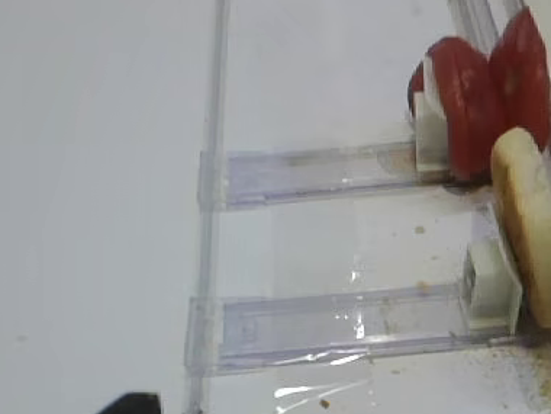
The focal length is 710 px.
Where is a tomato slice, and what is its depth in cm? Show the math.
Location: (519, 54)
Endpoints: (494, 83), (549, 77)
Apparent size = √((549 - 494)² + (83 - 77)²) = 55 px
Real size ≈ 2.9 cm
Distance from the camera = focal length · real size / apparent size = 710 · 2.9 / 55 = 37.4 cm
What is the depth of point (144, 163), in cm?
41.7
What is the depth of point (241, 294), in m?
0.358
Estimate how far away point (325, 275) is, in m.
0.362
